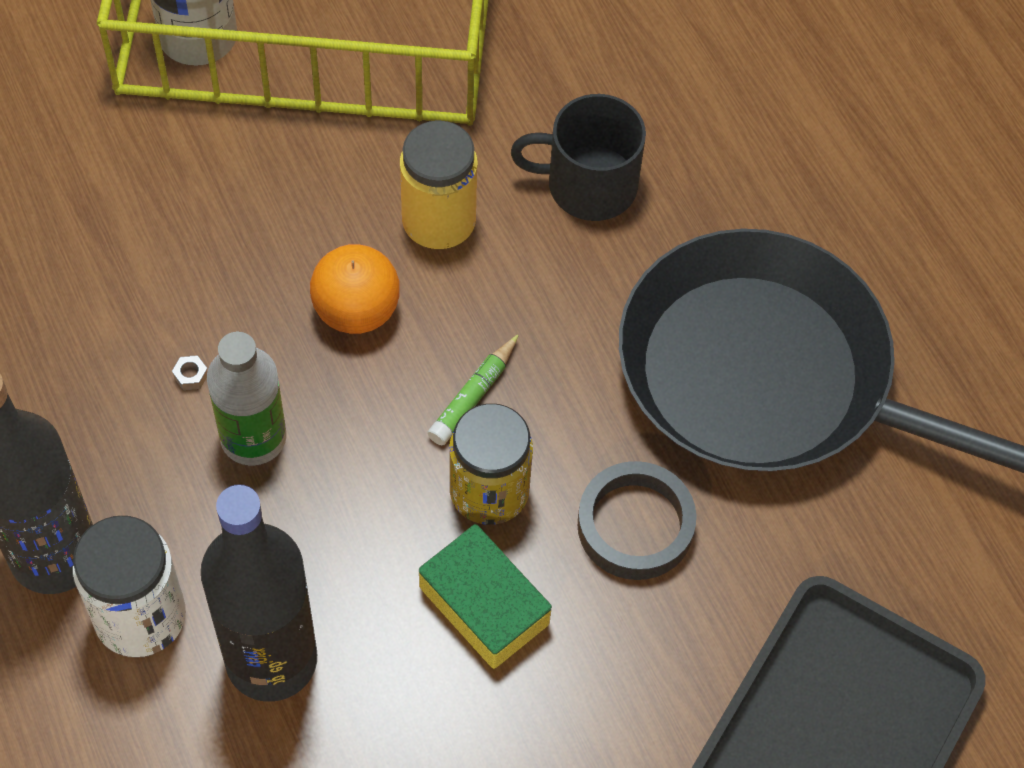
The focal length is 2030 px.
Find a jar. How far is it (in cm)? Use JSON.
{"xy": [129, 586], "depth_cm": 155.5}
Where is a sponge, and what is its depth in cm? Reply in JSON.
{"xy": [484, 596], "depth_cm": 165.3}
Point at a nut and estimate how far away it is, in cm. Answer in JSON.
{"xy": [187, 365], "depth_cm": 178.1}
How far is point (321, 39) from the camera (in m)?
1.825
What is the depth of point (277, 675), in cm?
159.7
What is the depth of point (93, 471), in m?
1.738
